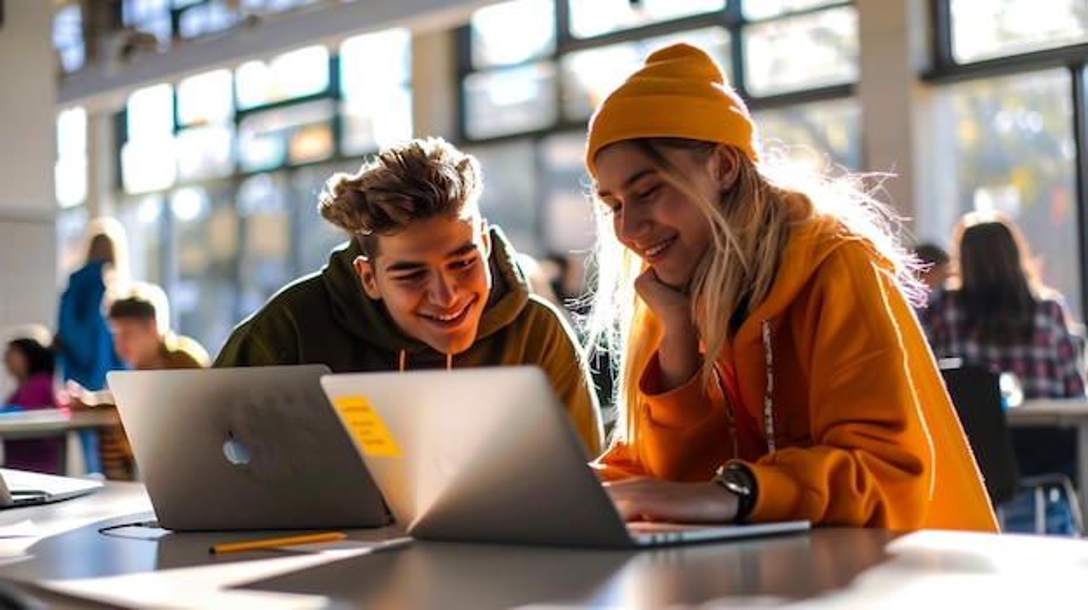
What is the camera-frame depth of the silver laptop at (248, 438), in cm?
145.5
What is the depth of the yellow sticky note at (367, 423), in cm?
129.1
